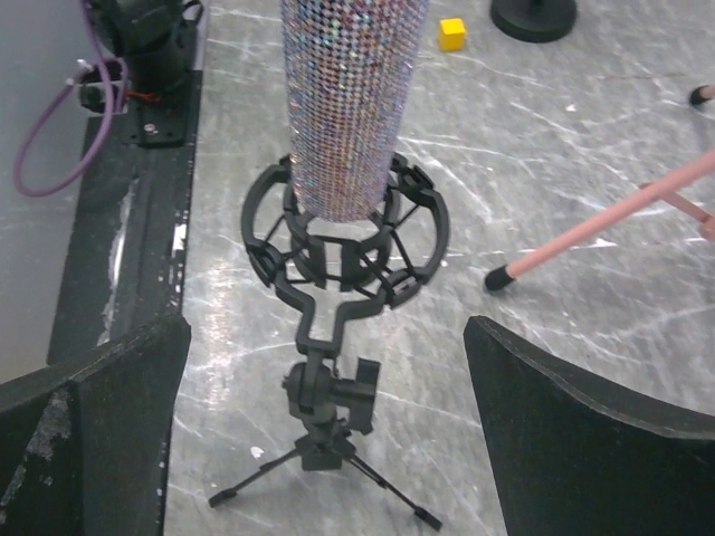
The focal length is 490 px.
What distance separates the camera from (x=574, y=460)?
0.081 meters

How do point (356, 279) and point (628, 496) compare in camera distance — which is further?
point (356, 279)

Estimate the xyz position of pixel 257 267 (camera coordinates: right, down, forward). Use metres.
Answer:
(-0.045, 0.000, 0.215)

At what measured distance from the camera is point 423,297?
0.465 metres

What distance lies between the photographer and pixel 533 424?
99mm

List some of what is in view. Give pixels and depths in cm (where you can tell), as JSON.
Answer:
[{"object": "mount", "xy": [344, 235]}, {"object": "microphone", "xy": [346, 101], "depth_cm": 13.8}]

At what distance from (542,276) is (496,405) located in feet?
1.261

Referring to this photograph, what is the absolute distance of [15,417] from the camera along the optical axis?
2.79 inches

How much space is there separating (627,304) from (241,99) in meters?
0.469

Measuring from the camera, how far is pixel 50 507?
0.260ft

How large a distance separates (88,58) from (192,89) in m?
0.149

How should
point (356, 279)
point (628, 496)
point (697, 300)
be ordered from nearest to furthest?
point (628, 496)
point (356, 279)
point (697, 300)

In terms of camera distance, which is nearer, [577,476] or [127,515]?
[577,476]

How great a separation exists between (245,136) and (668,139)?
0.477 m

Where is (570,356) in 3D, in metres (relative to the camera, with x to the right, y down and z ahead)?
(0.192, 0.080, 0.443)

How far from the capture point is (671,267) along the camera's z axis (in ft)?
1.584

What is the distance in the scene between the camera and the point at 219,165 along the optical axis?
1.735ft

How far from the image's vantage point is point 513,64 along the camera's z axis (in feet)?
1.962
